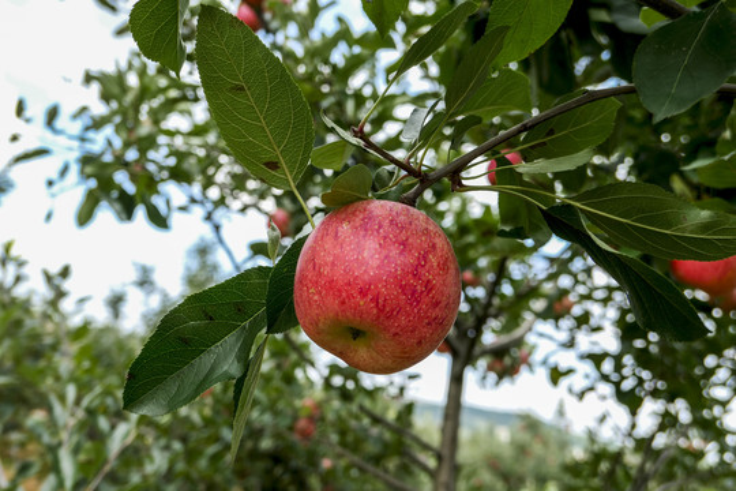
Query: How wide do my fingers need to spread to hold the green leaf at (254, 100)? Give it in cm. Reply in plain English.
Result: To fit around the green leaf at (254, 100), the fingers should spread 3.7 centimetres.
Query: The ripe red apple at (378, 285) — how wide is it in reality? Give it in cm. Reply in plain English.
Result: The real-world width of the ripe red apple at (378, 285) is close to 7.6 centimetres.
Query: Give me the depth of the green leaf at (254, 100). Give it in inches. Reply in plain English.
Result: The green leaf at (254, 100) has a depth from the camera of 11.0 inches.
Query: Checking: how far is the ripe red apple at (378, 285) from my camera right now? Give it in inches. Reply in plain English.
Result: The camera sees the ripe red apple at (378, 285) at a depth of 11.2 inches.
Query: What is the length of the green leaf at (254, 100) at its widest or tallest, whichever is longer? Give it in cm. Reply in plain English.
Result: The maximum extent of the green leaf at (254, 100) is roughly 8.5 centimetres.
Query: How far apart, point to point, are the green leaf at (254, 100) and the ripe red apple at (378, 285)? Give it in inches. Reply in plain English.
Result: As the crow flies, the green leaf at (254, 100) to the ripe red apple at (378, 285) is 3.7 inches.
